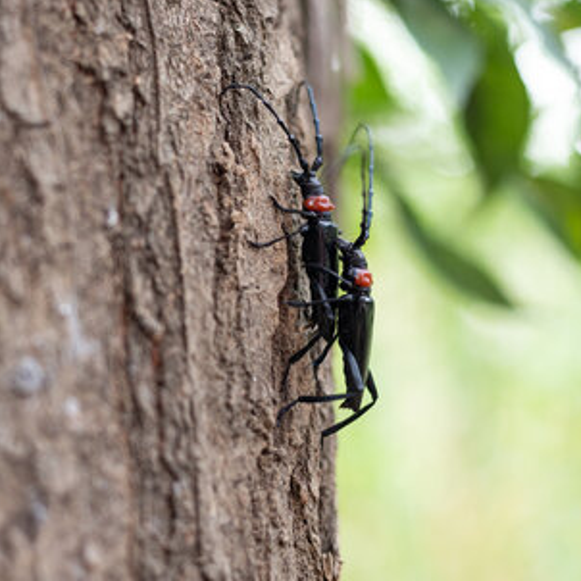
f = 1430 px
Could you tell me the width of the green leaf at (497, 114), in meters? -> 0.034 meters
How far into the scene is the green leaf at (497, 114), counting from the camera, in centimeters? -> 74.8 centimeters
